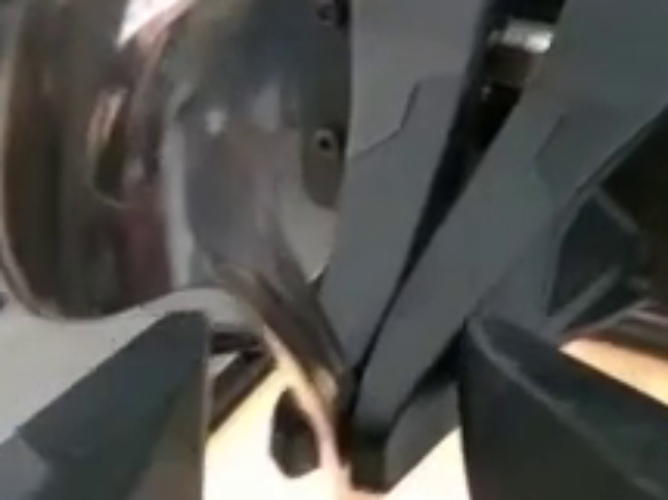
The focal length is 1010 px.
<question>Along the camera's viewing axis, how much farther is the spot at pixel (567,318) than the spot at pixel (144,436)? (Unit: cm)</question>
<answer>Depth difference is 7.0 cm.</answer>
<question>Please compute the straight-line distance between the spot at pixel (187,498) and the spot at pixel (567,318). (Unit: cm)</question>
<answer>The distance is about 7.3 cm.</answer>
<question>how far away is the spot at pixel (591,20) from the camera in this shot
(Unit: cm)</question>
<answer>About 13.7 cm from the camera.</answer>
<question>Tell which is farther away: the spot at pixel (529,349) or the spot at pixel (545,324).</question>
<answer>The spot at pixel (545,324) lies farther out.</answer>
<question>What's the distance between the spot at pixel (591,20) and the spot at pixel (445,315)? (Unit: cm)</question>
<answer>Roughly 4.8 cm.</answer>
<question>Please report the distance between the lens and the spot at pixel (445,315). (Unit: cm)</question>
<answer>Roughly 11.8 cm.</answer>
